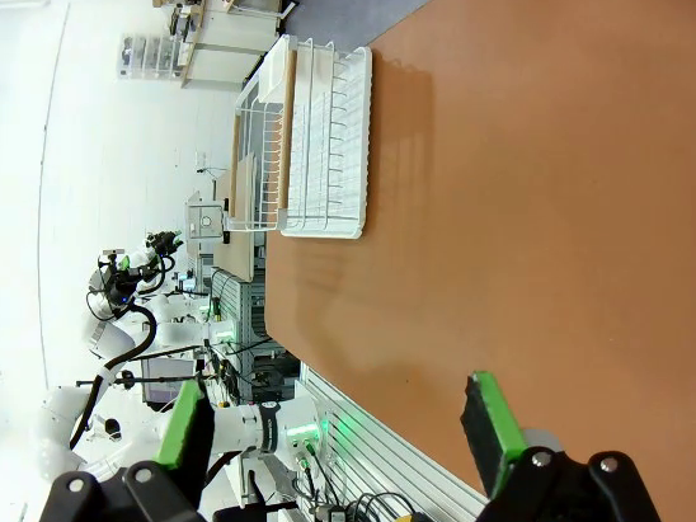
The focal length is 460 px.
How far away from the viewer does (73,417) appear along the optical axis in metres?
0.95

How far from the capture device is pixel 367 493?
866 mm

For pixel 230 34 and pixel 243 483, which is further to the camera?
pixel 230 34

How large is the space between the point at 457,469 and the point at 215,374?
229.6cm

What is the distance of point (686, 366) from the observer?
0.26 metres

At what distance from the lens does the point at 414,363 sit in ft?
1.91

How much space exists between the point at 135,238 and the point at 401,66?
5.14 metres

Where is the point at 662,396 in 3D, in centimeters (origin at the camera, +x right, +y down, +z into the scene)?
(23.3, 9.9, 27.4)

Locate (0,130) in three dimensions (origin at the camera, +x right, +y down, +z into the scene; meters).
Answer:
(-4.087, -1.580, 4.170)

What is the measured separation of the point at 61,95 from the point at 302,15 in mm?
3067

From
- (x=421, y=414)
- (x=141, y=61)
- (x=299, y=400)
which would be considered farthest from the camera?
(x=141, y=61)

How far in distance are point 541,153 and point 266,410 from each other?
0.90 m

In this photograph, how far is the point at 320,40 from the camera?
3.44m

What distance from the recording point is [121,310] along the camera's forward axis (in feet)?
3.64

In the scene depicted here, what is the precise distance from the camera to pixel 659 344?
0.924 ft

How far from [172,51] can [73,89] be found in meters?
1.32

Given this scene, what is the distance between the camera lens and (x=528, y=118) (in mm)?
407

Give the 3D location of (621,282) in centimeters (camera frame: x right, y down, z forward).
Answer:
(21.4, 1.6, 31.6)

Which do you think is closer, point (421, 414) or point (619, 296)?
point (619, 296)

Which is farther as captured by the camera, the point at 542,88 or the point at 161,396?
the point at 161,396

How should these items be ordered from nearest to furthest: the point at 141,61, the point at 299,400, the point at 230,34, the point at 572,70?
the point at 572,70, the point at 299,400, the point at 230,34, the point at 141,61

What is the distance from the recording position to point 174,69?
16.713ft

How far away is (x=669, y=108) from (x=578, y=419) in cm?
26.4
